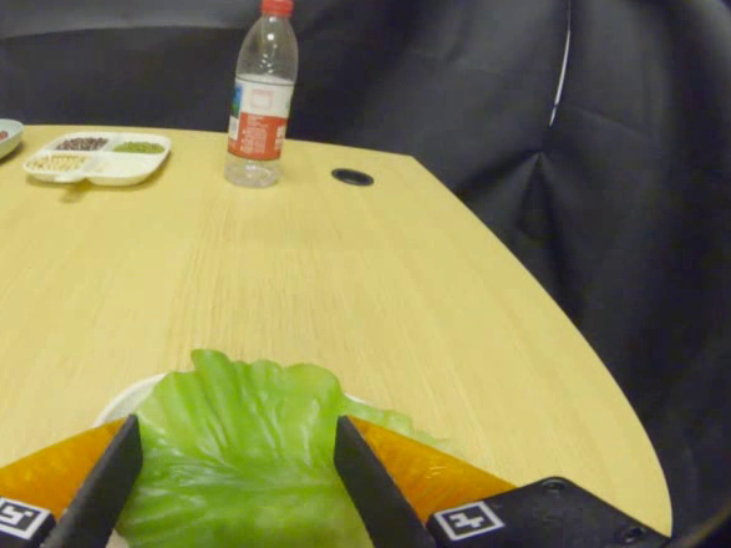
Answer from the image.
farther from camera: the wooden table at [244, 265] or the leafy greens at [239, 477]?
the wooden table
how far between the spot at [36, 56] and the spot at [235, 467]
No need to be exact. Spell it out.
eighty-five centimetres
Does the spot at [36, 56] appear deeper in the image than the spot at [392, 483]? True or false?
true
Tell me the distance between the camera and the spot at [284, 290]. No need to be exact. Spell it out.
twenty-eight centimetres
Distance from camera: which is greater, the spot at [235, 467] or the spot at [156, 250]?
the spot at [156, 250]
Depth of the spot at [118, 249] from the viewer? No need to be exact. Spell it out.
twenty-seven centimetres
